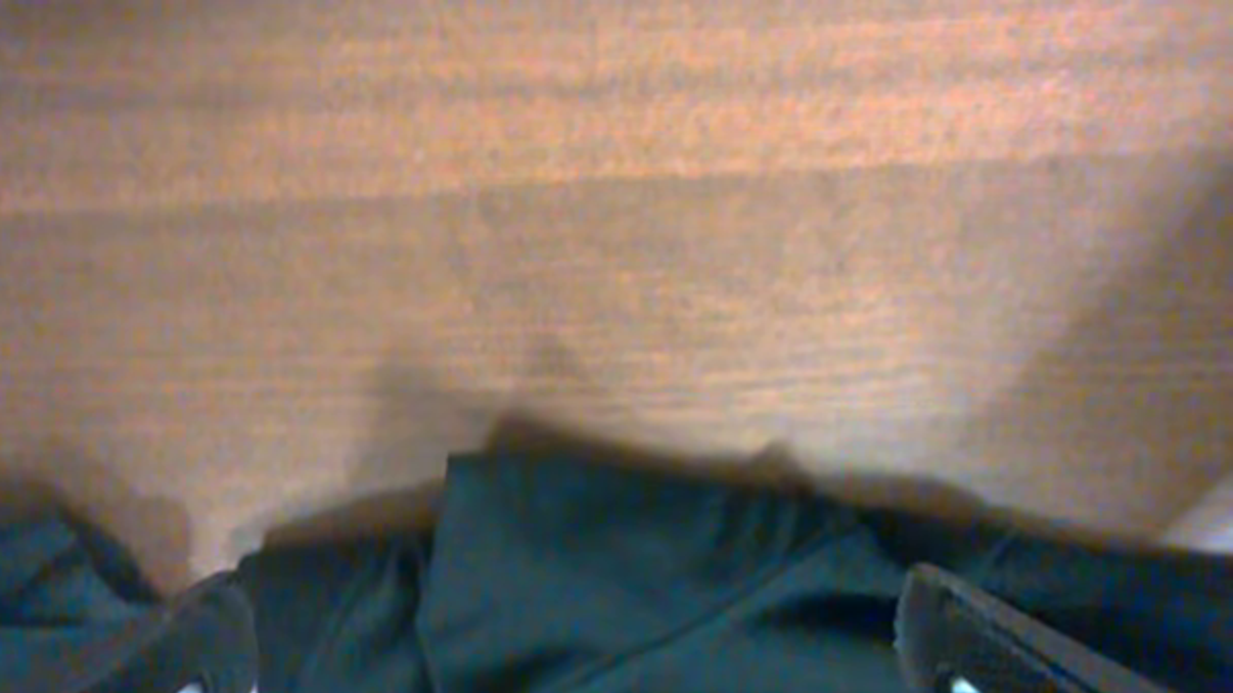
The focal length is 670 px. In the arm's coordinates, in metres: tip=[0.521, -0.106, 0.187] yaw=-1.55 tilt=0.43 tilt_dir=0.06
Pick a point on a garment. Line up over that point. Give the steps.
Garment: pixel (630, 602)
Going straight down, the gripper lands at: (585, 433)
Error right in the picture ≈ 0.019 m
Error up in the picture ≈ -0.060 m
Picture right, in the arm's axes = (cos(yaw), sin(yaw)) = (cos(-1.55), sin(-1.55)) = (0.021, -1.000)
Picture up, in the arm's axes = (-sin(yaw), cos(yaw)) = (1.000, 0.021)
Move = error right × picture right + error up × picture up = 0.019 × (0.021, -1.000) + (-0.060) × (1.000, 0.021) = (-0.060, -0.020) m
New position = tip + move = (0.521, -0.106) + (-0.060, -0.020) = (0.461, -0.126) m
Distance to move = √((-0.060)² + (-0.020)²) = 0.063 m
Lined up before moving (within 0.02 m)? 0.063 ≥ 0.02, so no
